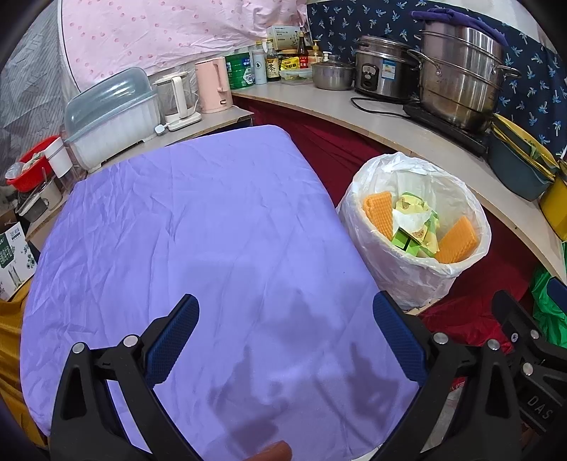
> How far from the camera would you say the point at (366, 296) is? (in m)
0.231
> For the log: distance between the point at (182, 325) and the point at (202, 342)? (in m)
0.136
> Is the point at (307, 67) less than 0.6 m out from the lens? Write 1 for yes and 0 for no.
0
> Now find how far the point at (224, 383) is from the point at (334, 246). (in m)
0.212
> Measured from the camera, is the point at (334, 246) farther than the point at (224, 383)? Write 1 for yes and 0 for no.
1
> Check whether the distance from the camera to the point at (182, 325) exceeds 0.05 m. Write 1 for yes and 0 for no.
1
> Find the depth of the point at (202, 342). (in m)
0.196
